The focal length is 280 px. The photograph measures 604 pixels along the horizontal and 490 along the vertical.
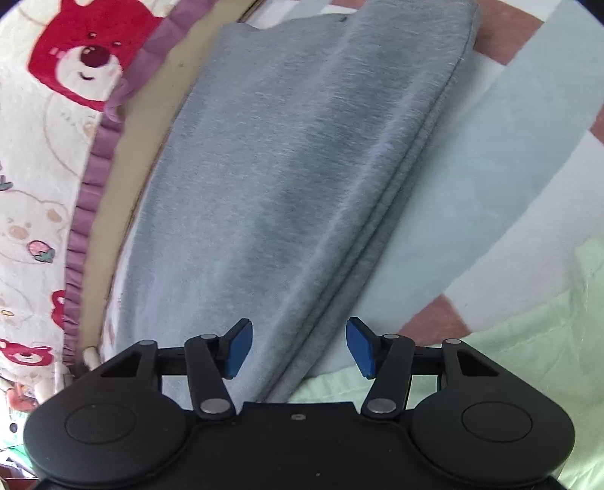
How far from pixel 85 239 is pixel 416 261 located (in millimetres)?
592

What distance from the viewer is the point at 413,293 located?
147 millimetres

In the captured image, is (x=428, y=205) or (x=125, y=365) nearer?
(x=125, y=365)

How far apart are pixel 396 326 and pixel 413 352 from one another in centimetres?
7.0

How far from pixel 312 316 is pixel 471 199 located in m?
0.12

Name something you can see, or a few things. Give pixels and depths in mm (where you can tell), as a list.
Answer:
- checked sheet (529,113)
- purple ruffle (105,144): 354 mm
- pale green cloth (529,339): 99 mm

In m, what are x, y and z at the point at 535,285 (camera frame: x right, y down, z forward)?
(0.119, 0.013, 0.101)

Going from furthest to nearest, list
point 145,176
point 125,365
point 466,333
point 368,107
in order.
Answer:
1. point 145,176
2. point 368,107
3. point 466,333
4. point 125,365

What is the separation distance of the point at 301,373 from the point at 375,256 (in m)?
0.09

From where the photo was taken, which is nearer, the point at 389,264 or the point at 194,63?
the point at 389,264

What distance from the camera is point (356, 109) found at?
15.6cm

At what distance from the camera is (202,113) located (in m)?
0.29

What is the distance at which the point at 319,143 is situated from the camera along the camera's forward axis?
16.8 cm

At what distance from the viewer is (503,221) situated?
115mm

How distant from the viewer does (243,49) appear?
0.26 m

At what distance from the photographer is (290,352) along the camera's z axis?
0.18m

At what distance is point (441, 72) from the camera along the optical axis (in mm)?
124

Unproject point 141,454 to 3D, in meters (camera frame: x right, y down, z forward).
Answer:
(-0.028, 0.035, 0.036)
